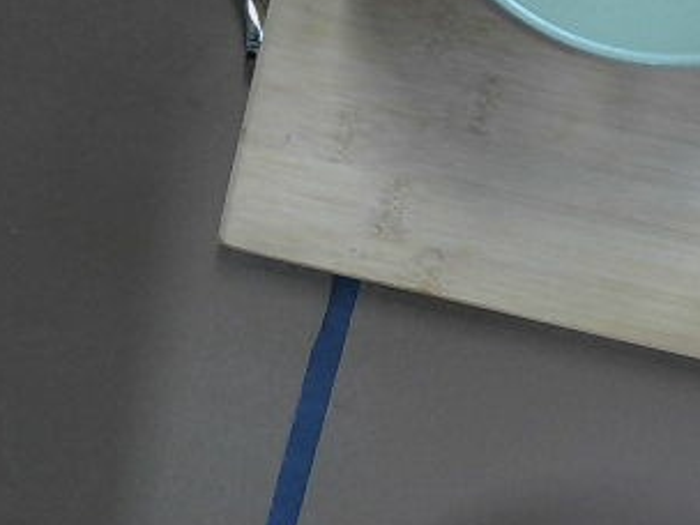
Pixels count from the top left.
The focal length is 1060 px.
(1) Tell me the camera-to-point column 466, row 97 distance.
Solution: 32.7 centimeters
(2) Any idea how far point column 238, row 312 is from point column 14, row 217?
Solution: 7.8 centimeters
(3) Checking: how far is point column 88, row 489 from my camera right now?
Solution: 35.7 centimeters
